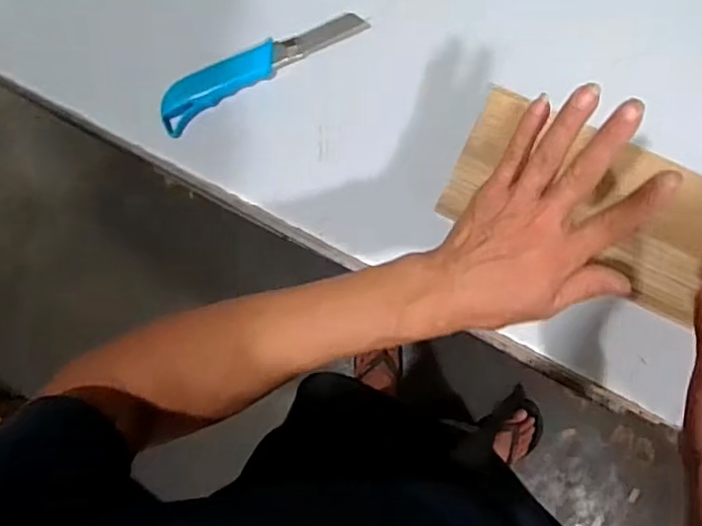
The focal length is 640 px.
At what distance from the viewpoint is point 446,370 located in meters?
1.482

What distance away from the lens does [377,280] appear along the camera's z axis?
1.418 feet

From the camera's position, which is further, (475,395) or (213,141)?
(475,395)

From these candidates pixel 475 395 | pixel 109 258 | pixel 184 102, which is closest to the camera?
pixel 184 102

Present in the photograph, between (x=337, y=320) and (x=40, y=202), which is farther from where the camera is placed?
(x=40, y=202)

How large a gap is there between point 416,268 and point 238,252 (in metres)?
1.475

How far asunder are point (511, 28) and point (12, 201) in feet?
4.205

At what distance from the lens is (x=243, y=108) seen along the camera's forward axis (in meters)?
0.639

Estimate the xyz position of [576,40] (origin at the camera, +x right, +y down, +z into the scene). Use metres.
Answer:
(0.259, -0.255, 0.712)

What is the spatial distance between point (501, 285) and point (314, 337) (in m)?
0.128

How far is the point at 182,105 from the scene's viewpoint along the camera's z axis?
63.4 cm

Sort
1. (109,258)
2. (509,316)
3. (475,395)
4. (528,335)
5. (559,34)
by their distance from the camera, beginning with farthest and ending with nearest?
1. (109,258)
2. (475,395)
3. (559,34)
4. (528,335)
5. (509,316)

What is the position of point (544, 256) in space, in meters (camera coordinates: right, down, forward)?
(0.126, -0.004, 0.403)

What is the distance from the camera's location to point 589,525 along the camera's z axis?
4.558 ft

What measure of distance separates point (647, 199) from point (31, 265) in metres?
1.597

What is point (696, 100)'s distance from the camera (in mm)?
662

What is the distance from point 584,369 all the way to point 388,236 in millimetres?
222

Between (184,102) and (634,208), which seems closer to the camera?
(634,208)

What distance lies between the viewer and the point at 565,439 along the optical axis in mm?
1404

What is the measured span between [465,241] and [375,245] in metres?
0.199

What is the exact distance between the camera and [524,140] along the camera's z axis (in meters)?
0.407

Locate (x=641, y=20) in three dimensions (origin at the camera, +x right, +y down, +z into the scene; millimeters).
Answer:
(324, -271, 683)

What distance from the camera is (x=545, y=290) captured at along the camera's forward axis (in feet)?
1.349
